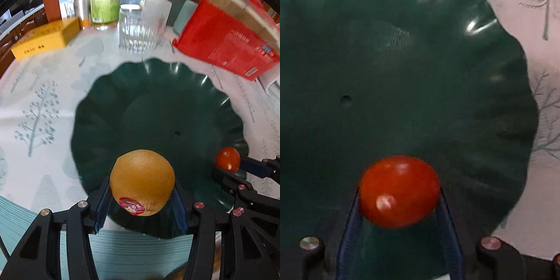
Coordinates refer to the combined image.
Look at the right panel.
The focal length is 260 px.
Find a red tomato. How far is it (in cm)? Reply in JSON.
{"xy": [400, 191], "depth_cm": 10.0}
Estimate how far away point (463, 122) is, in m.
0.158
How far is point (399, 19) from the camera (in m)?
0.182
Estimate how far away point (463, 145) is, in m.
0.153
